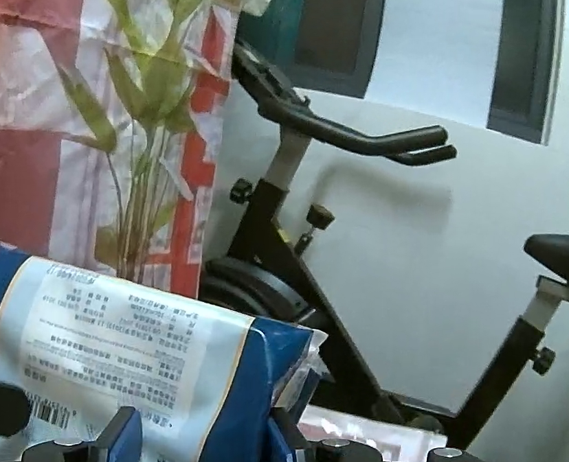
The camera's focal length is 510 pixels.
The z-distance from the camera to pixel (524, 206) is 116.6 centimeters.
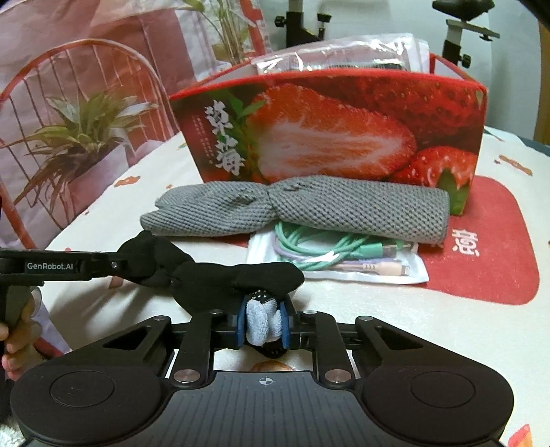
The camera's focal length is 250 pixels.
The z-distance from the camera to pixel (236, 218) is 23.4 centimeters.
